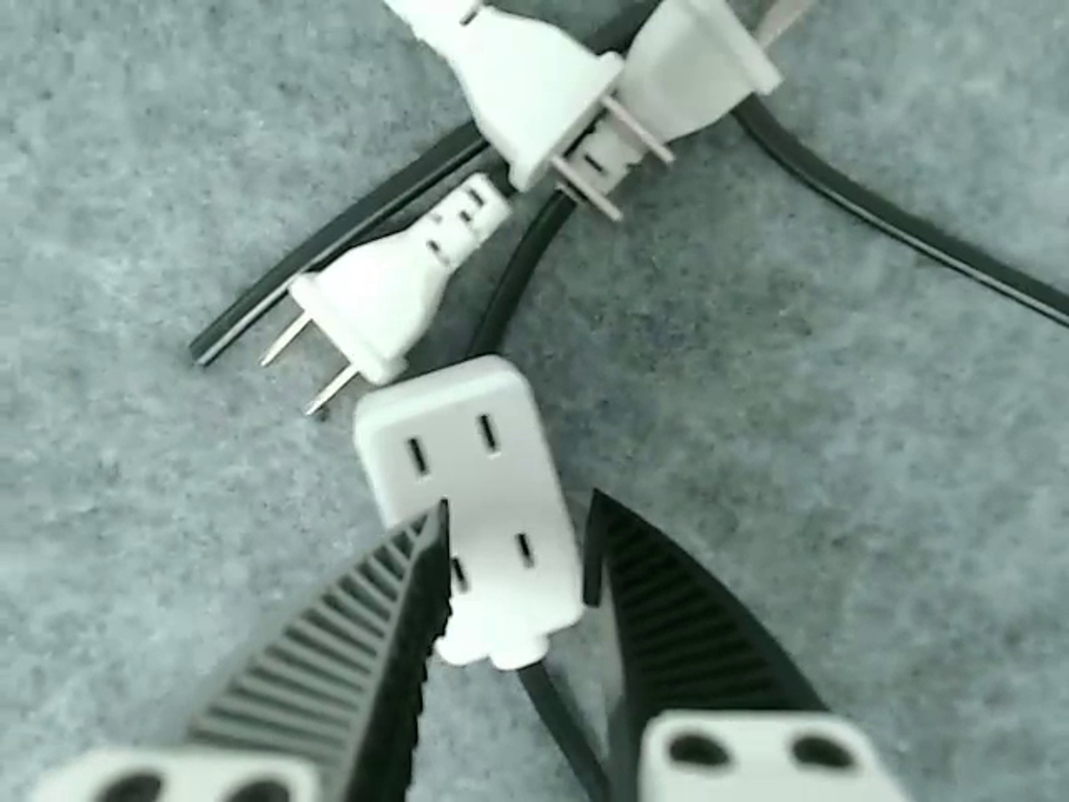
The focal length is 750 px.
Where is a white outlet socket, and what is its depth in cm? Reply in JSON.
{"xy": [470, 502], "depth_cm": 12.0}
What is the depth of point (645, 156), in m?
0.140
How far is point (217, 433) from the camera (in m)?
0.146
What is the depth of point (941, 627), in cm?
15.3
